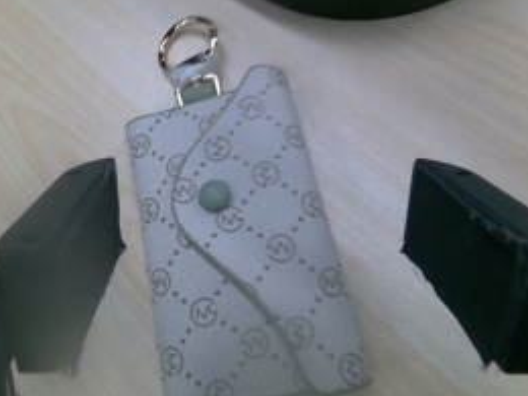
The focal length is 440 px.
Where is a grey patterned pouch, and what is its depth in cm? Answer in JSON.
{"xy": [258, 342], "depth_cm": 13.3}
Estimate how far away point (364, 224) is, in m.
0.16
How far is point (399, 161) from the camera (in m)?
0.16
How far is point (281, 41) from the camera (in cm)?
18.6
